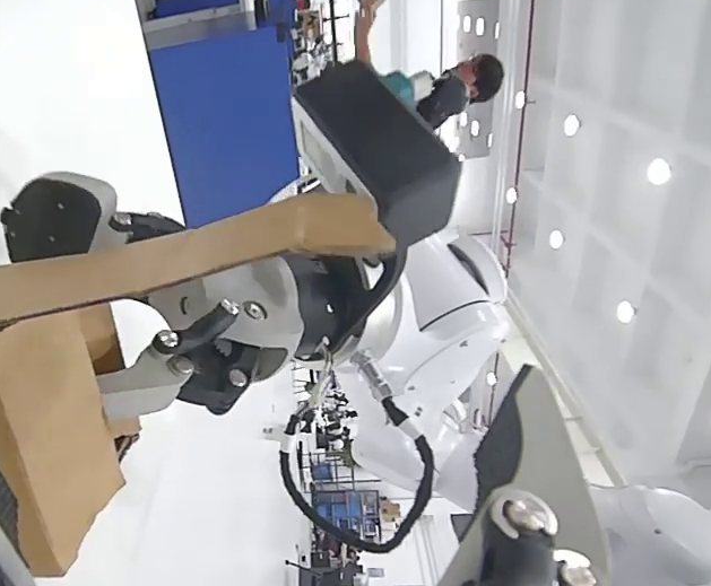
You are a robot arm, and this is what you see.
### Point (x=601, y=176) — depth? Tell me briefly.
By my estimate, point (x=601, y=176) is 6.97 m from the camera.

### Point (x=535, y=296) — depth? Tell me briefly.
By my estimate, point (x=535, y=296) is 8.01 m from the camera.

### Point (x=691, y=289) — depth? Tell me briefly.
By my estimate, point (x=691, y=289) is 6.40 m from the camera.

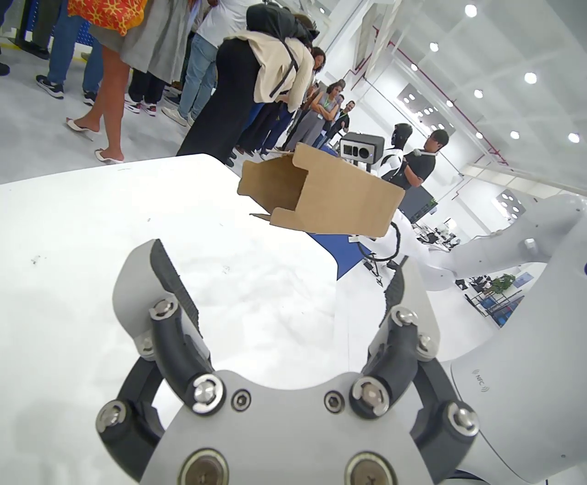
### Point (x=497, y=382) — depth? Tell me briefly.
By my estimate, point (x=497, y=382) is 0.30 m from the camera.

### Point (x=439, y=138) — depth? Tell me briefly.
By my estimate, point (x=439, y=138) is 2.19 m from the camera.

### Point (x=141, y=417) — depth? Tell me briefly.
By my estimate, point (x=141, y=417) is 0.07 m from the camera.

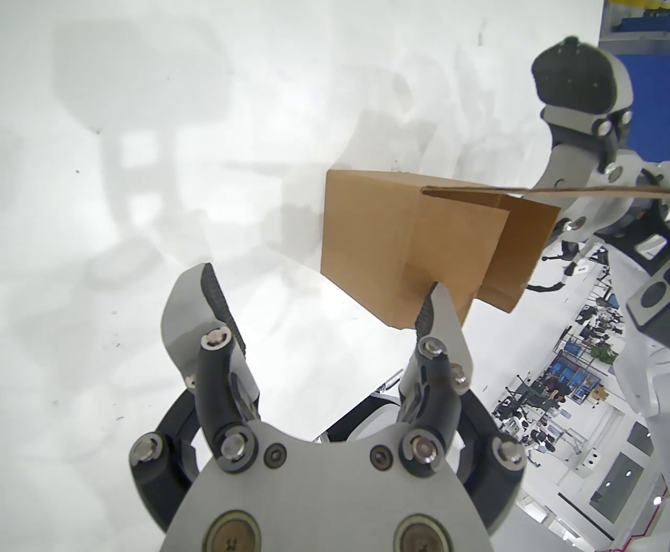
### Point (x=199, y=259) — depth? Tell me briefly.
By my estimate, point (x=199, y=259) is 0.15 m from the camera.

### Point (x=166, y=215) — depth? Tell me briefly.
By my estimate, point (x=166, y=215) is 0.13 m from the camera.

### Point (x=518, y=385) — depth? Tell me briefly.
By my estimate, point (x=518, y=385) is 5.30 m from the camera.

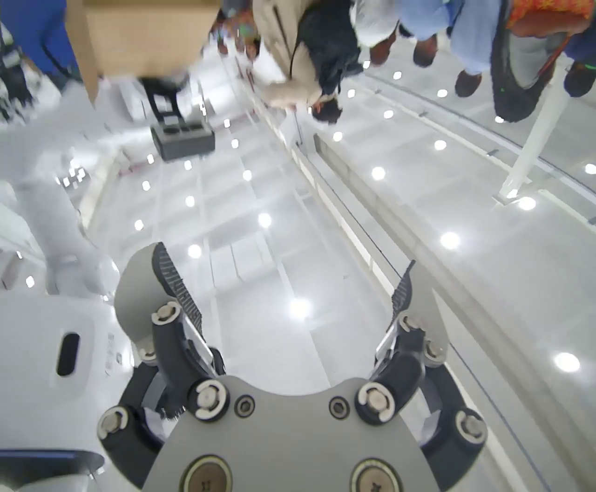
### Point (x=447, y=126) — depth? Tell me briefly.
By my estimate, point (x=447, y=126) is 3.97 m from the camera.

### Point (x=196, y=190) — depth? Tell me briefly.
By my estimate, point (x=196, y=190) is 7.06 m from the camera.

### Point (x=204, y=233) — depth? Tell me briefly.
By my estimate, point (x=204, y=233) is 6.41 m from the camera.

